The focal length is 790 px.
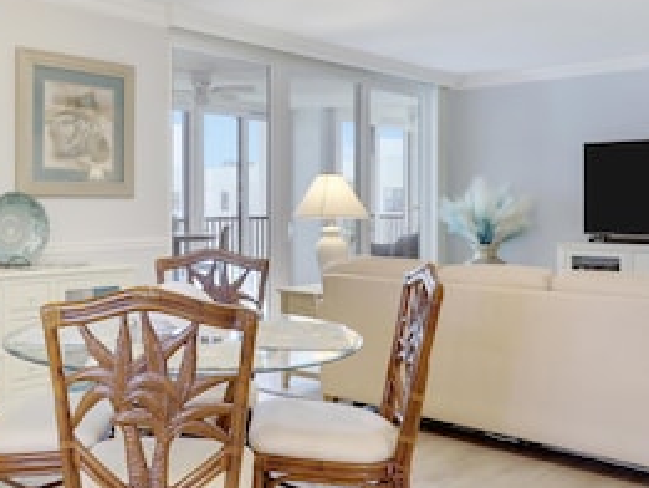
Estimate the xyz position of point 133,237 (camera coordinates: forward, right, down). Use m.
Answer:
(4.65, -1.15, -0.04)

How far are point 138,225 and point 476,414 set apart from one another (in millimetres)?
2198

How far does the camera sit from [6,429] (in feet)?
7.29

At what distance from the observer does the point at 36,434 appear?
7.24ft

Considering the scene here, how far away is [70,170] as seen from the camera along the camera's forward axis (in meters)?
4.24

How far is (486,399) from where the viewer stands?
373cm

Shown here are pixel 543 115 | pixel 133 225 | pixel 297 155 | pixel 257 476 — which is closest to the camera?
pixel 257 476

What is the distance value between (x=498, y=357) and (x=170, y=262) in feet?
4.95

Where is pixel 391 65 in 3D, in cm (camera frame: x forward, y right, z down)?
(671, 53, -148)

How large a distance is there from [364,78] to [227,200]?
5.51 ft

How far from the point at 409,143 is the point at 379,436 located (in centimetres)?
545

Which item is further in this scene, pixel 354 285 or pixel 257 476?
pixel 354 285

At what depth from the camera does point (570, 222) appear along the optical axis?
23.7 ft

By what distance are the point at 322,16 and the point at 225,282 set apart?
2.46 meters

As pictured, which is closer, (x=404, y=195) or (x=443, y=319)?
(x=443, y=319)

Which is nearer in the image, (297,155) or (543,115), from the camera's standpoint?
(297,155)

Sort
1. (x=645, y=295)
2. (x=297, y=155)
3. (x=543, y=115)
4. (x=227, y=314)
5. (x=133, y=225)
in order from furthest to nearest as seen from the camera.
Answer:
1. (x=543, y=115)
2. (x=297, y=155)
3. (x=133, y=225)
4. (x=645, y=295)
5. (x=227, y=314)

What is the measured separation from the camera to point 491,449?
12.5 ft

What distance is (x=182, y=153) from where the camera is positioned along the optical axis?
18.3 ft

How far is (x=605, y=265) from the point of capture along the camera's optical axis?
673 cm

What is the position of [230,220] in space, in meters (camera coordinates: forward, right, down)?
(5.82, -0.71, -0.18)

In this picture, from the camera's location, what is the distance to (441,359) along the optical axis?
12.6 feet

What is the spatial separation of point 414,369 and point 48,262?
2510mm
